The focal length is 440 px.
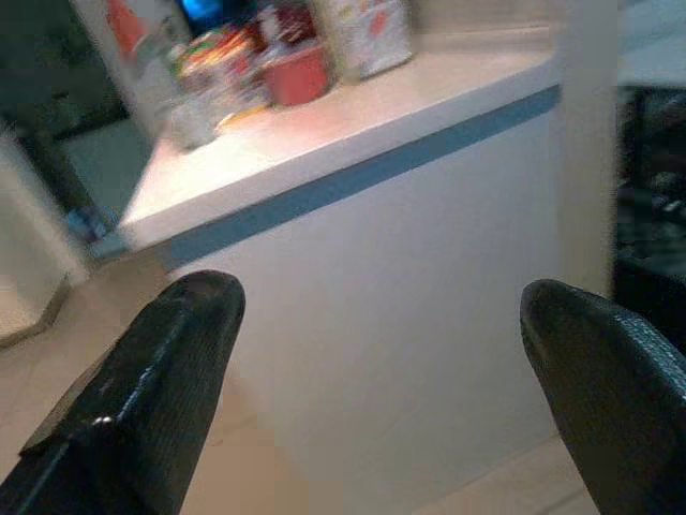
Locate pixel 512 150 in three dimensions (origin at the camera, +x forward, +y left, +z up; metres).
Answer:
(0.546, -0.206, 0.134)

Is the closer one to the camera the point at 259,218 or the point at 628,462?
the point at 628,462

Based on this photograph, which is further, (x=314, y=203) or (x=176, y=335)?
(x=314, y=203)

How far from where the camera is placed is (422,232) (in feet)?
1.820

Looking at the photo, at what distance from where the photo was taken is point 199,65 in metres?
0.729

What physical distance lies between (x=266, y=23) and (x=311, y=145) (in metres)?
0.393

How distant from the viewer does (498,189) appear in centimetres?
56.4

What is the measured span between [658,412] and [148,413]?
0.072 m

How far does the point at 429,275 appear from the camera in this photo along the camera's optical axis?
1.924ft

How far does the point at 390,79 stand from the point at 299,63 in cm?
14.2

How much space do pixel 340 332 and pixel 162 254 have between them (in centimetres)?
24.2

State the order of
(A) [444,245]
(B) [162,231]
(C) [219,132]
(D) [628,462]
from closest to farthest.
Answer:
(D) [628,462] → (B) [162,231] → (A) [444,245] → (C) [219,132]

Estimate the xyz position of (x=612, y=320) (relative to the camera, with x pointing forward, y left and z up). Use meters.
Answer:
(0.075, -0.046, -0.011)

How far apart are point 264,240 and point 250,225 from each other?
0.95 inches

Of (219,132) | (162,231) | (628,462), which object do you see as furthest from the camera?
(219,132)

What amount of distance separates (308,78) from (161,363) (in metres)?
0.688

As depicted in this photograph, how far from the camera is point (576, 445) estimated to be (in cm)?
8.4

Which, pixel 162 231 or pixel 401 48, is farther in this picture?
pixel 401 48

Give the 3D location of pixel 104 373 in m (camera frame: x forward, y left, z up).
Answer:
(0.062, 0.035, -0.017)

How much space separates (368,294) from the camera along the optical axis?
56.8 centimetres

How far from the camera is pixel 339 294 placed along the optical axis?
1.812ft

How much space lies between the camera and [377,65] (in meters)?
0.734

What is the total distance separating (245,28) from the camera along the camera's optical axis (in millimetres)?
761
